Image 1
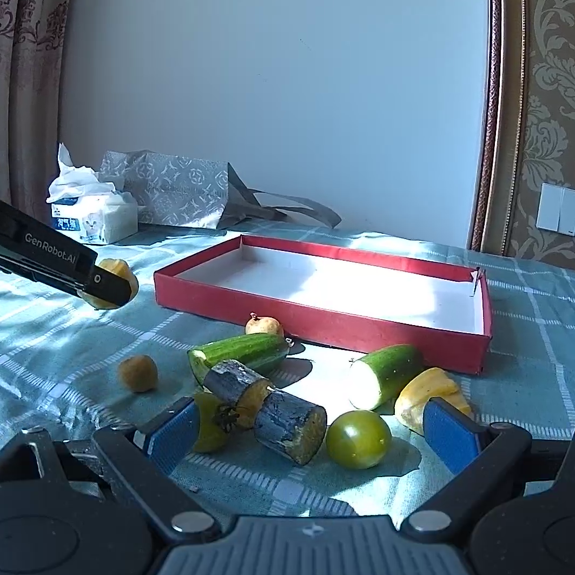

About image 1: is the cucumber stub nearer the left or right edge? right
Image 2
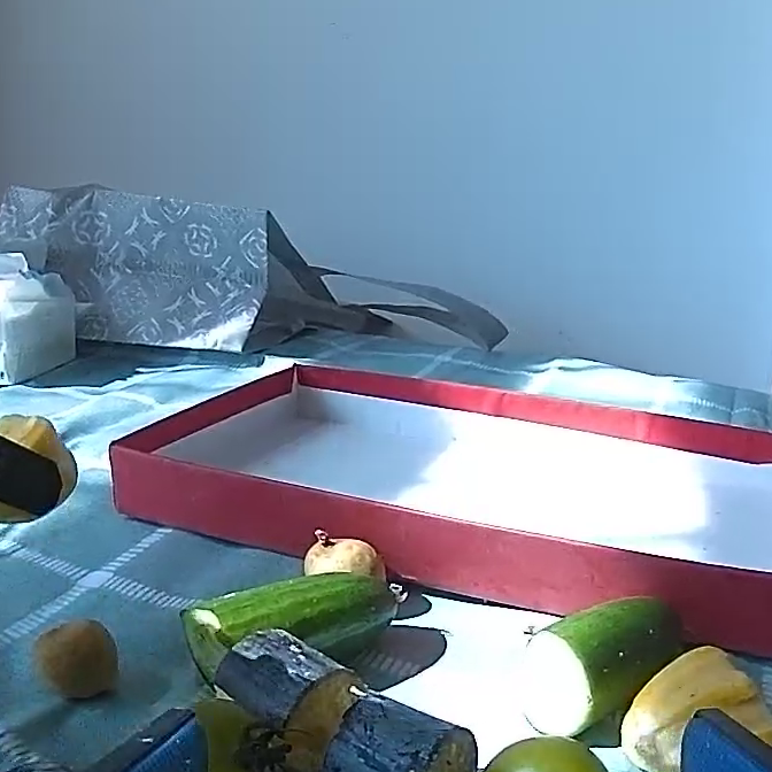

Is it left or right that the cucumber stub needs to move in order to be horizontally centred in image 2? left
